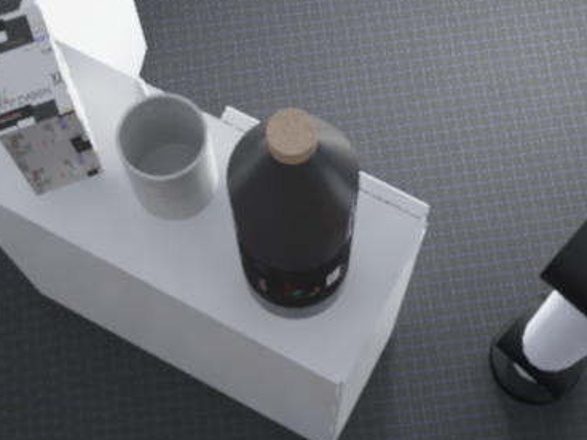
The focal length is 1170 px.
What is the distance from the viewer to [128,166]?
90.6 centimetres

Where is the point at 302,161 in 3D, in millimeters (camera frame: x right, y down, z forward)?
(5, -35, 705)

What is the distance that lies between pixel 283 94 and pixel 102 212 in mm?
567

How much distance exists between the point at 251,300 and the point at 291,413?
0.32m

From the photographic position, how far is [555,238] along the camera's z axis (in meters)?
1.47

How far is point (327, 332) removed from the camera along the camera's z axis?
3.198ft

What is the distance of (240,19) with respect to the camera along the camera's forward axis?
156.4cm

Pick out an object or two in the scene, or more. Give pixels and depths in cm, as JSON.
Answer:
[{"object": "box", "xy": [32, 99], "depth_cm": 88.6}, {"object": "bottle", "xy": [294, 212], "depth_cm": 73.9}, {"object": "mug", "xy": [166, 149], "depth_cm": 102.0}]

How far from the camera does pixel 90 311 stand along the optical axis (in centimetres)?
136.9

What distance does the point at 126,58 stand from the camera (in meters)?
1.46

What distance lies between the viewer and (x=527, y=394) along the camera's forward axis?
137.7cm

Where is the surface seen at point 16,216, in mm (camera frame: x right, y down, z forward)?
(-242, -3, 1021)

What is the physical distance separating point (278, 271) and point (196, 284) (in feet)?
0.55

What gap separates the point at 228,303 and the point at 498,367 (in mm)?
510

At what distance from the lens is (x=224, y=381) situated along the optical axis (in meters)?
1.32
